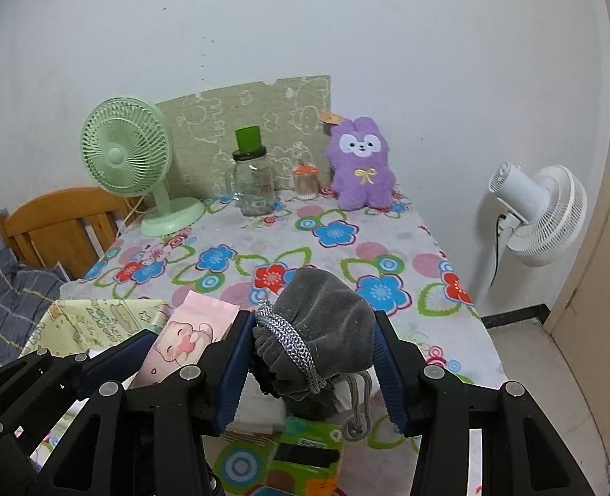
* **distance from camera to the purple plush rabbit at pixel <360, 166>:** 565 millimeters.
* **closer to camera (the desk at pixel <268, 243> vs the grey drawstring pouch at pixel <319, 336>):** The grey drawstring pouch.
* **depth reading for the spot at pixel <138, 237>:** 596 millimeters.
* **camera-to-spot at pixel <394, 267> distance:** 421 millimeters.
* **the spot at pixel <432, 220> depth (from camera):** 775 millimeters.
* **direct distance the spot at pixel <138, 237>–the desk at pixel <268, 243>:** 342 millimeters.
* **distance camera to the spot at pixel <308, 3>:** 468 millimeters.
* **range to the spot at pixel <277, 56>:** 546 millimeters.
